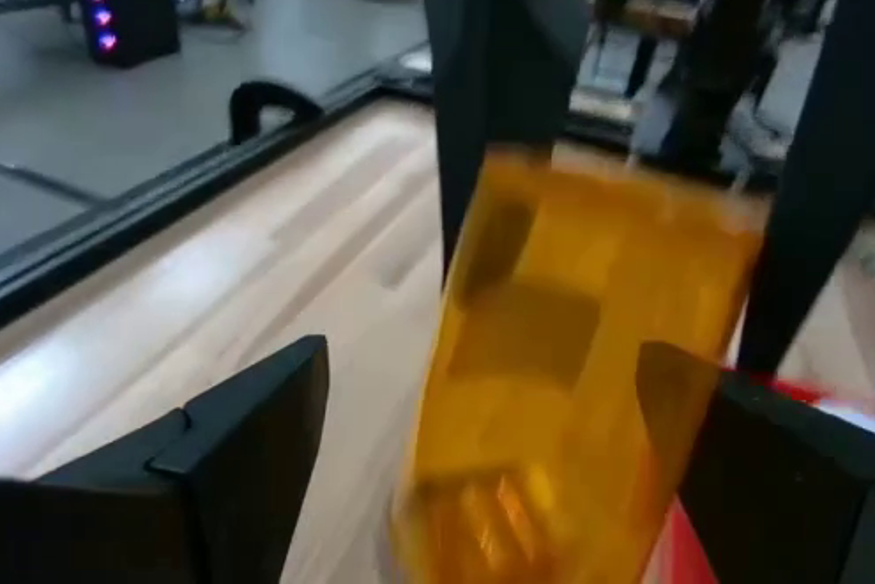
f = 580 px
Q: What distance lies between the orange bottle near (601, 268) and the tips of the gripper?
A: 0.039 metres.
